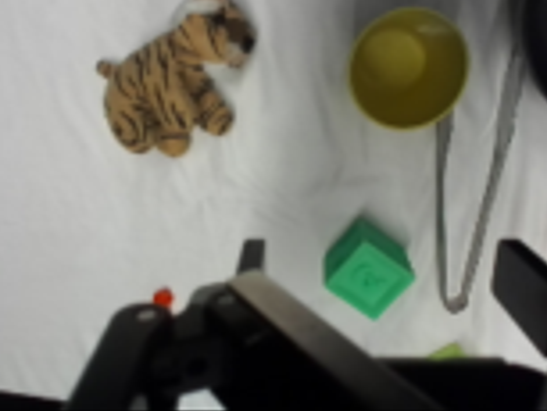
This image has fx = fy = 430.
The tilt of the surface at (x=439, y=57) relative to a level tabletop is 52 deg.
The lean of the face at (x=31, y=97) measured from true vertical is 90 deg.
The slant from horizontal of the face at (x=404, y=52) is 2 deg.
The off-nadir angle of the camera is 21 deg.
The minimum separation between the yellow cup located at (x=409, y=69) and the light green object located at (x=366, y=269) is 0.090 m.
